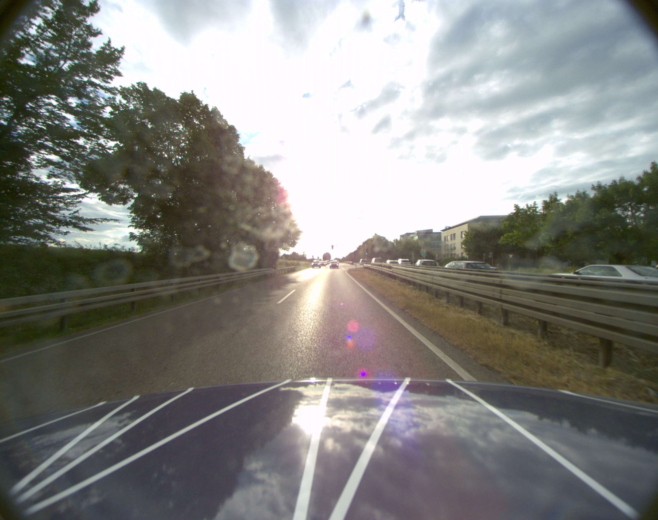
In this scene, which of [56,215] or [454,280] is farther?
[56,215]

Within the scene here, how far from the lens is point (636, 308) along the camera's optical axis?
276cm

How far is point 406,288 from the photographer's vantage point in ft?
41.1

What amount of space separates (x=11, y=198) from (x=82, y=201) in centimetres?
179

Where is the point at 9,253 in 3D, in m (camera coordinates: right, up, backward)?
(-11.17, 0.31, -8.04)

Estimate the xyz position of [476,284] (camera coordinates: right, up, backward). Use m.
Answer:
(3.75, -0.56, -5.92)

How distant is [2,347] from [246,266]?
2208 centimetres

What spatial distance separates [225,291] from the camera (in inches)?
530

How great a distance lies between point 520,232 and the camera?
3286 cm

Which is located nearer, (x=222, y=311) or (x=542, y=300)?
(x=542, y=300)

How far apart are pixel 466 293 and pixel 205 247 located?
1897 centimetres

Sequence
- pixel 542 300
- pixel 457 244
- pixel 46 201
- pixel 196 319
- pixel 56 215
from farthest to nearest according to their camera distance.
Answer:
pixel 457 244 → pixel 56 215 → pixel 46 201 → pixel 196 319 → pixel 542 300

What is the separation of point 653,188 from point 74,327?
38.7 metres

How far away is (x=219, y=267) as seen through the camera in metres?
20.0

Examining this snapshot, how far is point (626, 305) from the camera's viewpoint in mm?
2857

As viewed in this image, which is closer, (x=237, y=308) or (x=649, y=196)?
(x=237, y=308)

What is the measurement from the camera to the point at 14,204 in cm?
806

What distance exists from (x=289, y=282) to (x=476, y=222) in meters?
81.4

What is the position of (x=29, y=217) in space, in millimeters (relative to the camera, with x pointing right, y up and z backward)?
(-11520, 1713, -8850)

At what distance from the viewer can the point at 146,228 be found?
13856 millimetres

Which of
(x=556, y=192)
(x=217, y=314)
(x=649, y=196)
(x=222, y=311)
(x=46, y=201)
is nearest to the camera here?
(x=217, y=314)

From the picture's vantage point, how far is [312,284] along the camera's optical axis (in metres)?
15.9

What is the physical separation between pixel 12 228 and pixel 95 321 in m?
4.30
